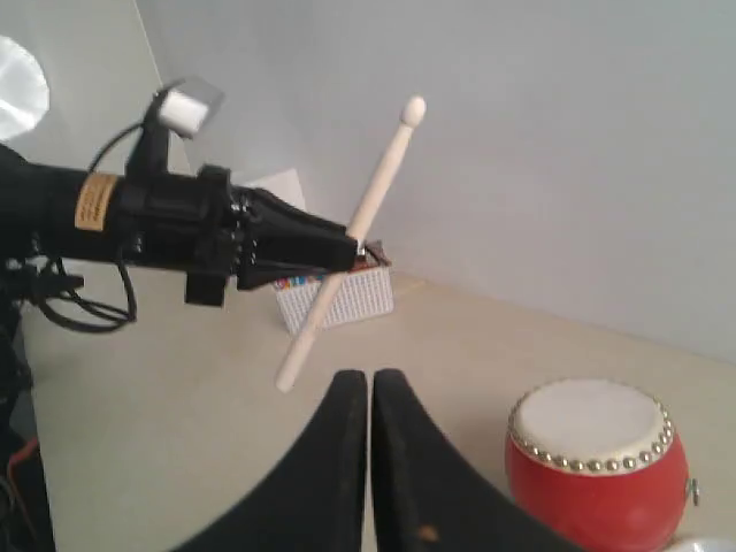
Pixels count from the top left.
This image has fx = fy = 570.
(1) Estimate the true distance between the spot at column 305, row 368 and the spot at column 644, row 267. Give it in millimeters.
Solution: 515
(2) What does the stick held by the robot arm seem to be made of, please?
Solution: Light-coloured wood
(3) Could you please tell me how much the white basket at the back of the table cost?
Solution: I'm sorry, but I can't tell from the photo what the basket cost.
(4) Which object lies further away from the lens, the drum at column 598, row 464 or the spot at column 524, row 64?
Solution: spot at column 524, row 64
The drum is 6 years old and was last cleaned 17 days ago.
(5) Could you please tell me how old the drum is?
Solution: The drum is 6 years old.
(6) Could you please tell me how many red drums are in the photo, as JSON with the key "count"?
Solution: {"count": 1}
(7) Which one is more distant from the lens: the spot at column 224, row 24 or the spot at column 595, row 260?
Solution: spot at column 224, row 24
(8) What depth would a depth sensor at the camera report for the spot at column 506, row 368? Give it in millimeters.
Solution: 770
